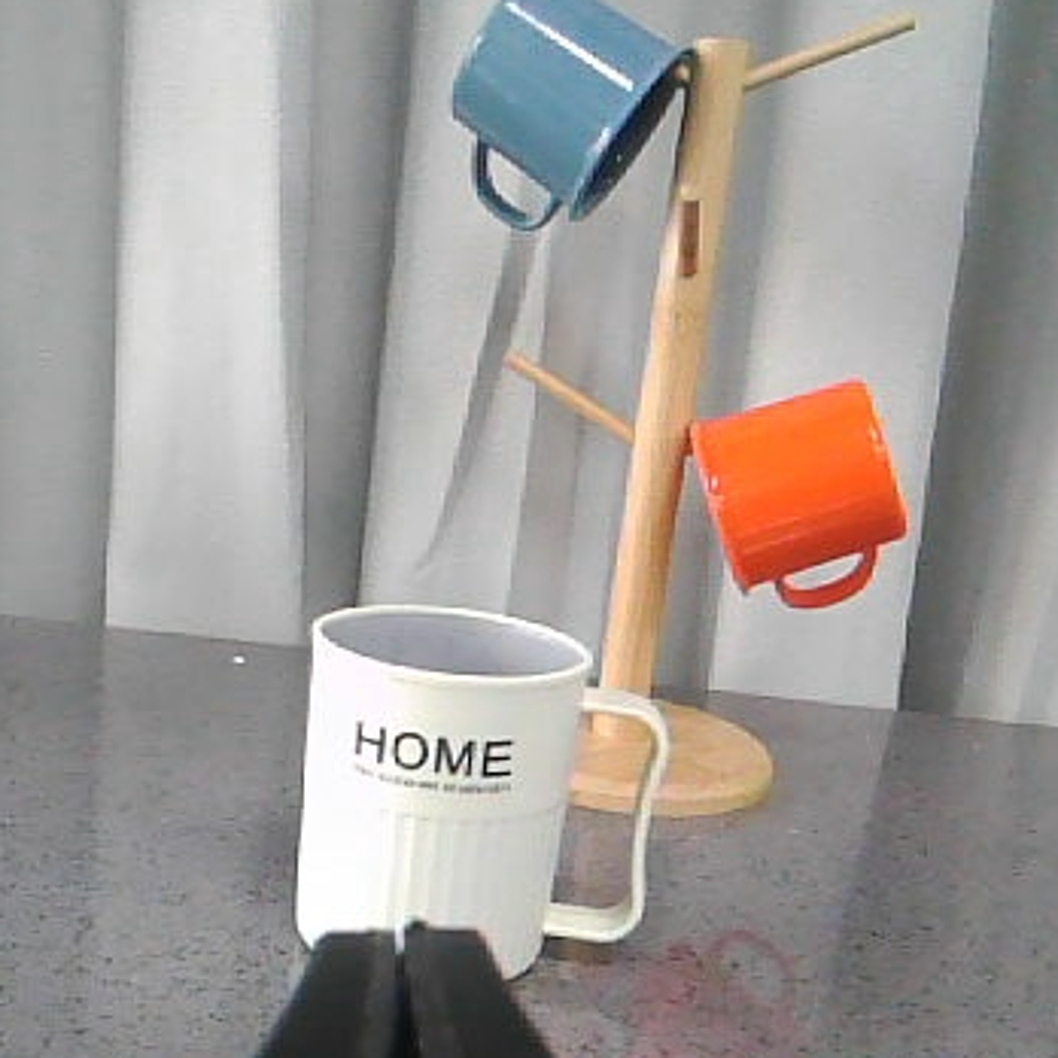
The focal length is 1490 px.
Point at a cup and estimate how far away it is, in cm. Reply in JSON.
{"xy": [563, 89], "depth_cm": 55.7}
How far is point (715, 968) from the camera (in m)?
0.466
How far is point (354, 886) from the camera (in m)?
0.426
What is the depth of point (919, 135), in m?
0.678
